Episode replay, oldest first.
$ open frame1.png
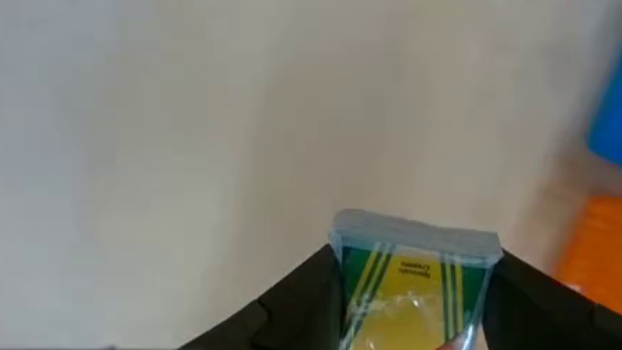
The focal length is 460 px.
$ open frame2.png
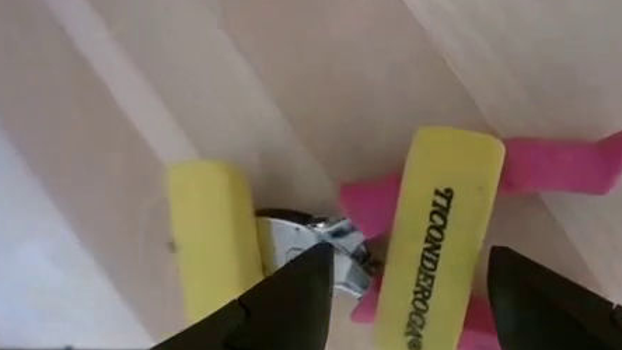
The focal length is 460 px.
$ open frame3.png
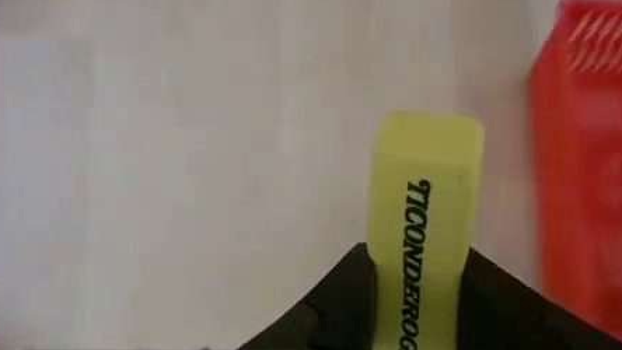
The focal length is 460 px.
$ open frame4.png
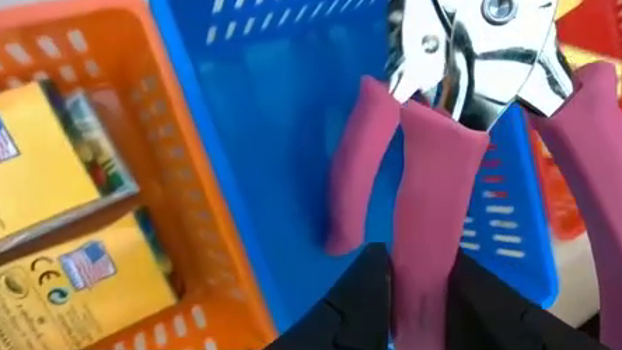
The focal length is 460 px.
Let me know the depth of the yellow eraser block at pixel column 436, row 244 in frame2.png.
10.7 centimeters
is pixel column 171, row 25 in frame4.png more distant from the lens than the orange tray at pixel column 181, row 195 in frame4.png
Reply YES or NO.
NO
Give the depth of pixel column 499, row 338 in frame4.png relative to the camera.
6.1 centimeters
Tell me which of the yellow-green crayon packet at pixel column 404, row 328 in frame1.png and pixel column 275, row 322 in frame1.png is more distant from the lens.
the yellow-green crayon packet at pixel column 404, row 328 in frame1.png
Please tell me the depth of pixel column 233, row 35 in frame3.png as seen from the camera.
25.2 centimeters
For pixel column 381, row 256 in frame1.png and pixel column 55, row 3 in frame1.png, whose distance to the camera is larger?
pixel column 55, row 3 in frame1.png
